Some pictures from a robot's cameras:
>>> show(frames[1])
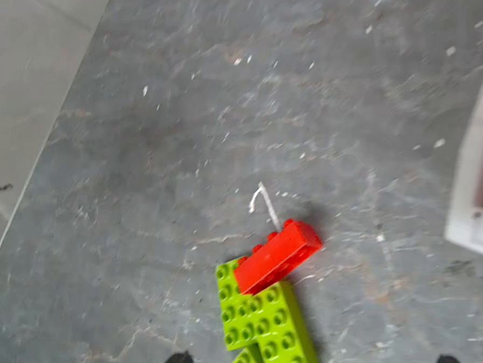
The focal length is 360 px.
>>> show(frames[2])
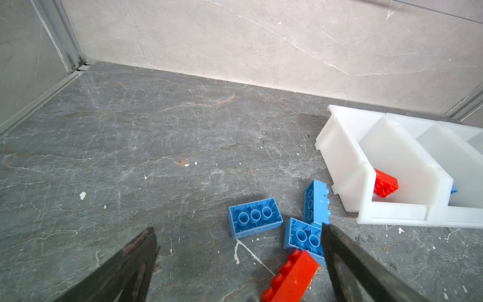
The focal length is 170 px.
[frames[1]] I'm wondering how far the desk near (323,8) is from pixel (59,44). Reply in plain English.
I get 17.3 inches.

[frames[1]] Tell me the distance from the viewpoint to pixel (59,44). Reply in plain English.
I'd estimate 23.7 inches.

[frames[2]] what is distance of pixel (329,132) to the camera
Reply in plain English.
Looks like 12.2 inches.

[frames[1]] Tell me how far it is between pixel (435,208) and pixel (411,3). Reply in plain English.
About 6.3 inches, straight-line.

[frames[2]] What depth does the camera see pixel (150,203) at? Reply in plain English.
Estimated at 8.7 inches.

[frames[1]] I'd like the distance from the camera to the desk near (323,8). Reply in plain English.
Around 12.8 inches.

